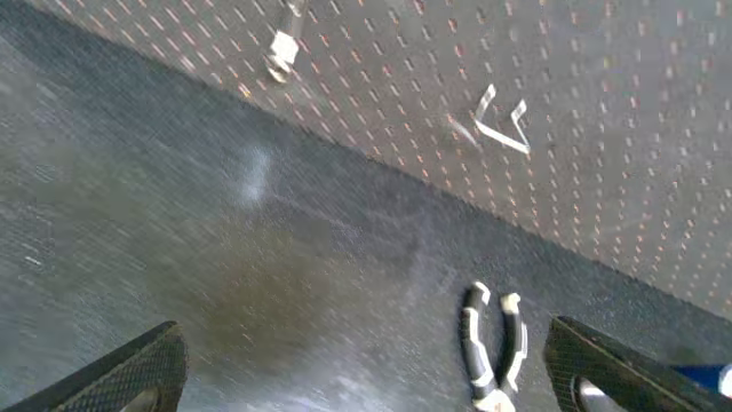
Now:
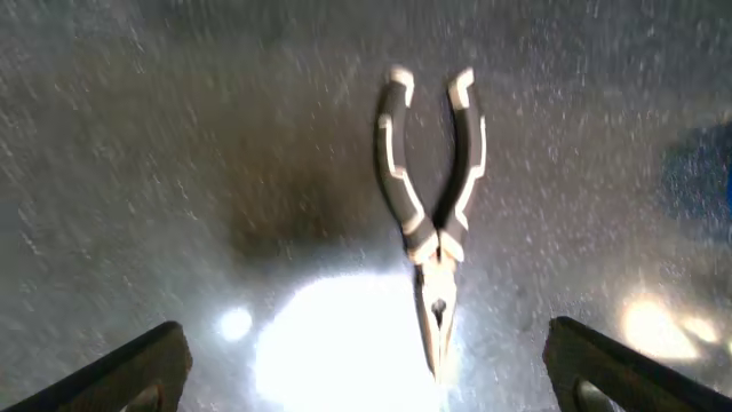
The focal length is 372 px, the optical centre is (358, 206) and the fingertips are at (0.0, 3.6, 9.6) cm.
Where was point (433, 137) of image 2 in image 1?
[492, 328]
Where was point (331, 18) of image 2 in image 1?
[443, 246]
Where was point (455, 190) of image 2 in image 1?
[507, 364]
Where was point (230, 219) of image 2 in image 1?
[368, 350]
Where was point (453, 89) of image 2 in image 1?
[505, 301]
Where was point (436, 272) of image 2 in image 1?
out of view
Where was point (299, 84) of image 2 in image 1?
[422, 276]
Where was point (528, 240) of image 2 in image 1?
out of view
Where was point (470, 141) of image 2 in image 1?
[516, 333]
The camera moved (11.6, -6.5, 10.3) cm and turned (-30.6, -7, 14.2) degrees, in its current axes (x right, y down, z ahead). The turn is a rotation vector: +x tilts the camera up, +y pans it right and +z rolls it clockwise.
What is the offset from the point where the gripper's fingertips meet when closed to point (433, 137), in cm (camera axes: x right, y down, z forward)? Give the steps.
In image 1: (492, 328)
Lens distortion: small
Without the rotation = (492, 328) rotated by (30.6, 7, -14.2) degrees = (548, 82)
Parallax in x = 548 − 433 = 115 px
Pixels from centre = 548 − 358 = 190 px
Depth = (focal length × move right − pixels from centre × move ahead) / parallax = (372 × 11.6 − 190 × 10.3) / 115 = (4315.2 − 1957) / 115 = 2358.2 / 115 = 20.5 cm
Right of the camera = (x − centre x) × depth / focal length = (433 − 358) × 20.5 / 372 = 4.1 cm
Down from the camera = (y − centre y) × depth / focal length = (137 − 206) × 20.5 / 372 = -3.8 cm
Offset = (right, down, depth) − fingertips = (4.1, -3.8, 20.5) − (0.0, 3.6, 9.6) = (4.1, -7.4, 10.9) cm
Between the fingers? no
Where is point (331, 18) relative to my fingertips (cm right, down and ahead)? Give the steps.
In image 1: (443, 246)
Lens distortion: small
Without the rotation = (443, 246) rotated by (30.6, 7, -14.2) degrees = (487, 2)
Parallax in x = 487 − 331 = 156 px
Pixels from centre = 487 − 358 = 129 px
Depth = (focal length × move right − pixels from centre × move ahead) / parallax = (372 × 11.6 − 129 × 10.3) / 156 = (4315.2 − 1328.7) / 156 = 2986.5 / 156 = 19.1 cm
Right of the camera = (x − centre x) × depth / focal length = (331 − 358) × 19.1 / 372 = -1.4 cm
Down from the camera = (y − centre y) × depth / focal length = (18 − 206) × 19.1 / 372 = -9.7 cm
Offset = (right, down, depth) − fingertips = (-1.4, -9.7, 19.1) − (0.0, 3.6, 9.6) = (-1.4, -13.3, 9.5) cm
Between the fingers? no
